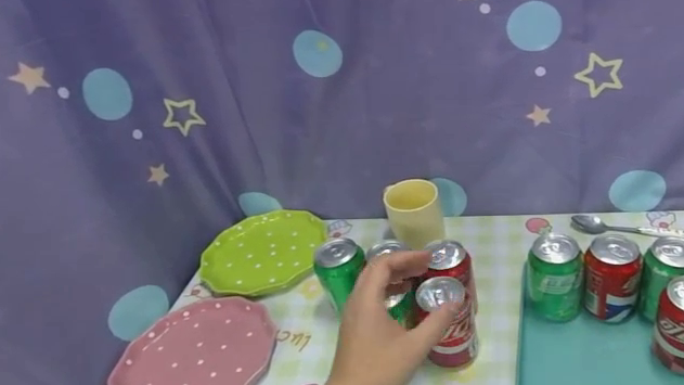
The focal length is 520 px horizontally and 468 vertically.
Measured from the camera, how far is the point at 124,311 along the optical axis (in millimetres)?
766

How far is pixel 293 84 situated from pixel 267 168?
17.3 centimetres

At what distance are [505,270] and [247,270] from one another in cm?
38.3

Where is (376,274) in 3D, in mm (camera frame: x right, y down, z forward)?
(31, 78, 456)

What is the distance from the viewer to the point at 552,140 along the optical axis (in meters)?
0.726

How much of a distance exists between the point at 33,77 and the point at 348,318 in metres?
0.452

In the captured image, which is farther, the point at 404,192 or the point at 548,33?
the point at 404,192

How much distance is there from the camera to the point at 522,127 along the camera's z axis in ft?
2.401

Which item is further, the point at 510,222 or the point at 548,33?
the point at 510,222

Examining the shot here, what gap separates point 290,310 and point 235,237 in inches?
8.17

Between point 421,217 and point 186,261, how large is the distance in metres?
0.377

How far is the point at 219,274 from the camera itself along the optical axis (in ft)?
2.752

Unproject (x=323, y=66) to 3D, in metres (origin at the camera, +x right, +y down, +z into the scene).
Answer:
(-0.024, -0.197, 0.742)

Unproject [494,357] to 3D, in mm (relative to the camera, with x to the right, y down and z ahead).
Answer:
(177, 216, 591)

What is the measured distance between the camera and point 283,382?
652mm

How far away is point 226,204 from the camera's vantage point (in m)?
0.934

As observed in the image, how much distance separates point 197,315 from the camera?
76.6 centimetres

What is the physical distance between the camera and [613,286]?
0.545 metres

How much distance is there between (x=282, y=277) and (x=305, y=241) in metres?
0.083

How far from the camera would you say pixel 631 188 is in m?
0.723
